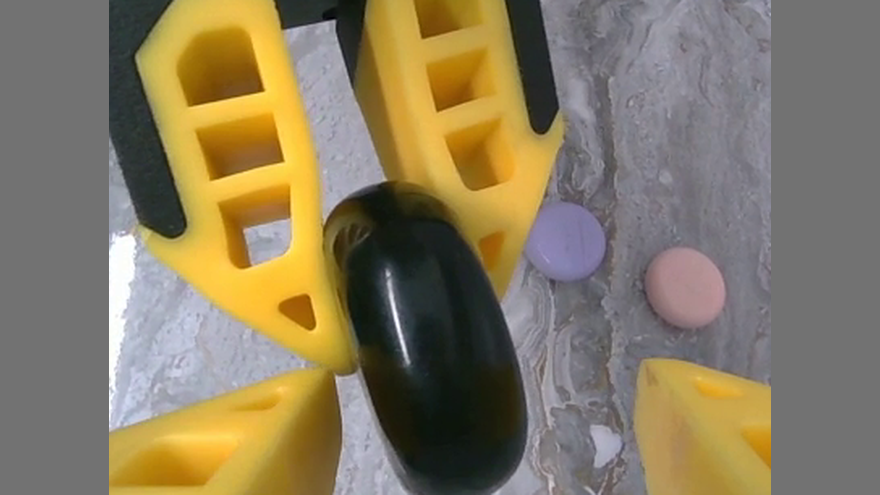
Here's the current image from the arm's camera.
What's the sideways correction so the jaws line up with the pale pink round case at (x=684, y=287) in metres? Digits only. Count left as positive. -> -0.122
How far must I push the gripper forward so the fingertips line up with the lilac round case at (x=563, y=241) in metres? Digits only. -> 0.250
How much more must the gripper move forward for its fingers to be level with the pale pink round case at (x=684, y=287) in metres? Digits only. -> 0.238
